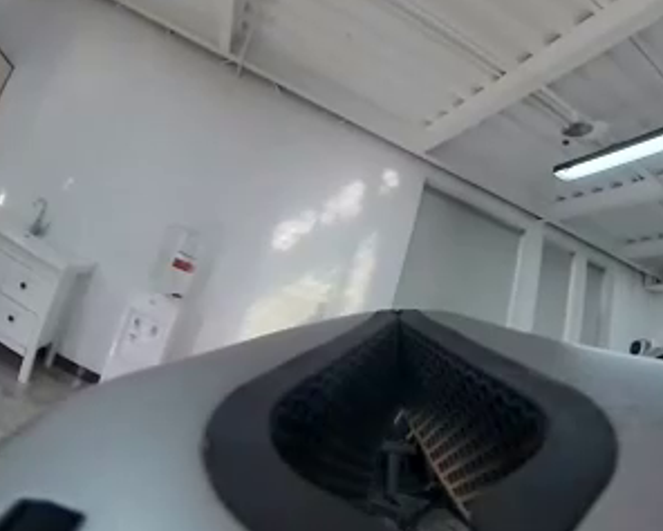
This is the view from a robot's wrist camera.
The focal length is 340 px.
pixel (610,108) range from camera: 1.73 m
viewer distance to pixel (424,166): 3.21 m
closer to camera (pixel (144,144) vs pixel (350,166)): Pixel (144,144)
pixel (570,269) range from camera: 4.04 m
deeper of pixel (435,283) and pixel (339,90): Pixel (435,283)
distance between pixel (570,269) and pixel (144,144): 5.08 m
